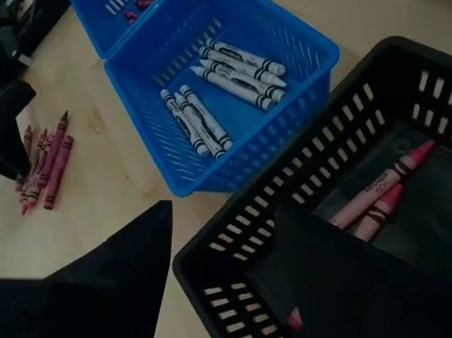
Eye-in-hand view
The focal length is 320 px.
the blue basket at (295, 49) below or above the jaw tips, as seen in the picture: above
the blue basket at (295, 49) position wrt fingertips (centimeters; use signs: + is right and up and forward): [4.8, 5.3, 10.7]
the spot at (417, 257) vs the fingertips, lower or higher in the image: lower
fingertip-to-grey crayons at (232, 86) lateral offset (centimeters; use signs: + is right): 1.6
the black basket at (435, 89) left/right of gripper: right
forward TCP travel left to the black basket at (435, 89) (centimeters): 4.8
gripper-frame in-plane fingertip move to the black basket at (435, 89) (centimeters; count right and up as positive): [9.5, 3.7]
